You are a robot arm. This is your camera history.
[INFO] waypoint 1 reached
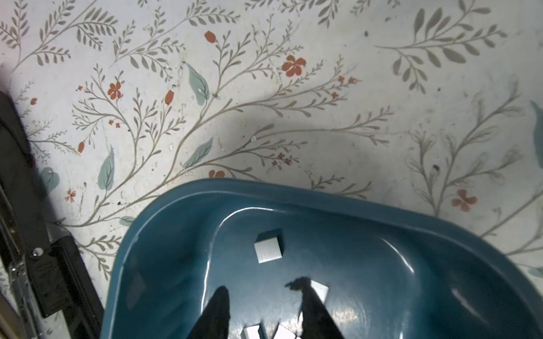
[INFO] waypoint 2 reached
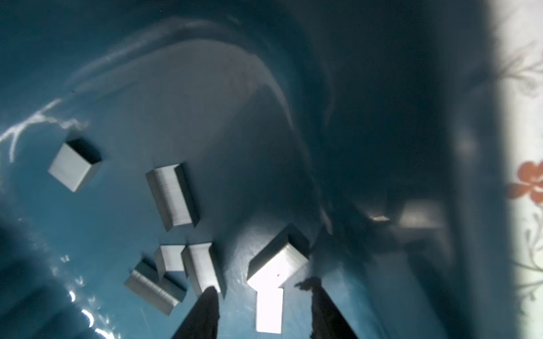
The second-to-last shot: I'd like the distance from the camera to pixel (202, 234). 151 mm
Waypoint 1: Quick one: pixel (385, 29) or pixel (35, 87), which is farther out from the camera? pixel (35, 87)
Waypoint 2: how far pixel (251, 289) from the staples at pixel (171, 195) 57 mm
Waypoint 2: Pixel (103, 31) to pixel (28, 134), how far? 55 mm
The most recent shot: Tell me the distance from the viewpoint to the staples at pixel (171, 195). 96 mm
